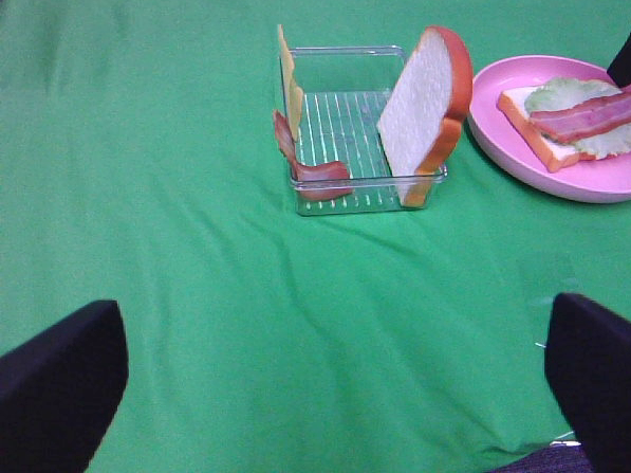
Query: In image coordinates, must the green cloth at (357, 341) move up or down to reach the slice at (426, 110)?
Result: Up
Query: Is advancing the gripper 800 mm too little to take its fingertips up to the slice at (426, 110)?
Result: No
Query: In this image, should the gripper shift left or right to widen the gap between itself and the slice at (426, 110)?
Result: Left
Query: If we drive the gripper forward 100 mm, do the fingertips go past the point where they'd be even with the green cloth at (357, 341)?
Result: No
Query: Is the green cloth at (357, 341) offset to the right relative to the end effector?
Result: Yes
